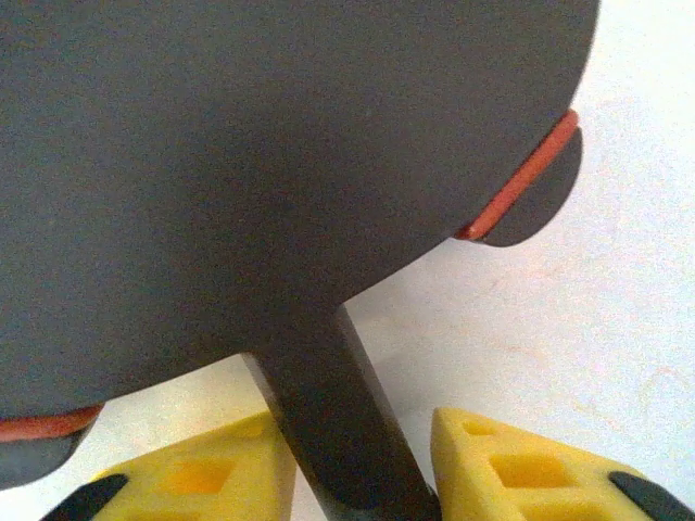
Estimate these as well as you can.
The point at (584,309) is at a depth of 10.6 centimetres.
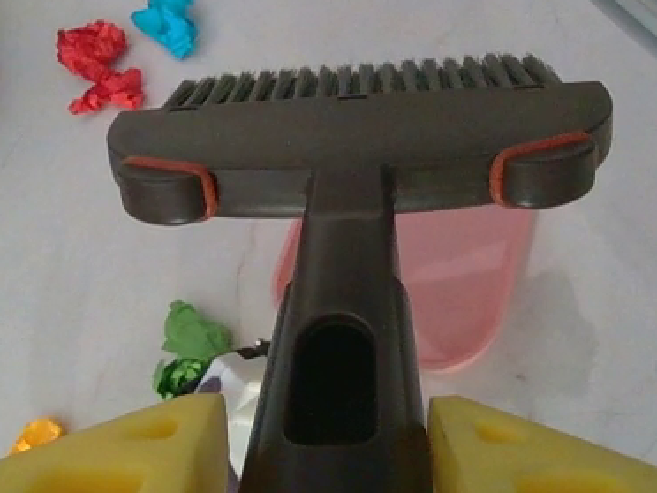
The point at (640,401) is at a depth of 36.7 centimetres.
